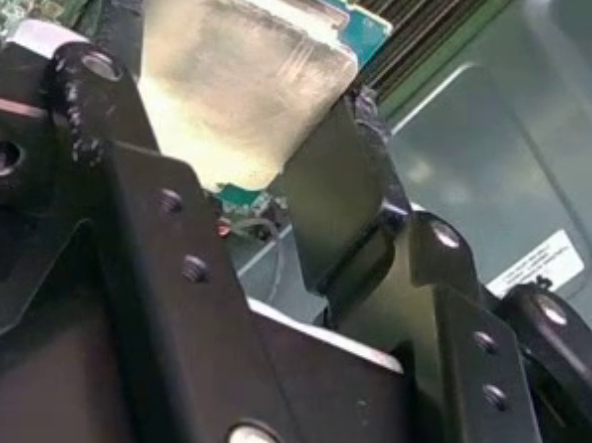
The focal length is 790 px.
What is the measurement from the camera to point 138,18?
12.7 cm

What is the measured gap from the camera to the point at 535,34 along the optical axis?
29.1 centimetres

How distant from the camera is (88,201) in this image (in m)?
0.087

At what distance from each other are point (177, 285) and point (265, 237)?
0.942 feet

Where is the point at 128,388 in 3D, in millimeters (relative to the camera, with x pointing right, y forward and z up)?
(-15, 71, -15)

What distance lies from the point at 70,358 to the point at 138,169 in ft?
0.081

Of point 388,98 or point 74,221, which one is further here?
point 388,98

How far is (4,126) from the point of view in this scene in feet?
0.325

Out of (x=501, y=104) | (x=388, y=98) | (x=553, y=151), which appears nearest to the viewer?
(x=553, y=151)

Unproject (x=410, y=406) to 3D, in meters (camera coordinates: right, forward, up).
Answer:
(0.012, 0.093, -0.020)

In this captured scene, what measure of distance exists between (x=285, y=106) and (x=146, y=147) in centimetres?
5.7

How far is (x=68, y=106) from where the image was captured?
0.318 ft

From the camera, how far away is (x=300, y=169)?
154 millimetres

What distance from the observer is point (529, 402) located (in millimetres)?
95

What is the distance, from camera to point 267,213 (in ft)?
1.187

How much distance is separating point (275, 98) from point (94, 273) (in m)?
0.070

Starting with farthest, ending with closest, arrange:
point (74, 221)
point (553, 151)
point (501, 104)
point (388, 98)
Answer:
1. point (388, 98)
2. point (501, 104)
3. point (553, 151)
4. point (74, 221)

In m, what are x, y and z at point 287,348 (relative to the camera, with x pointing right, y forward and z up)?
(-0.001, 0.088, -0.013)

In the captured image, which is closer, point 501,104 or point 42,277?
point 42,277

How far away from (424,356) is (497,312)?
27mm

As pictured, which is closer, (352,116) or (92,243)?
(92,243)

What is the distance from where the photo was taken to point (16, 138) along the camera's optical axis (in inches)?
3.96

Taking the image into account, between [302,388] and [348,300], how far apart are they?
41 millimetres
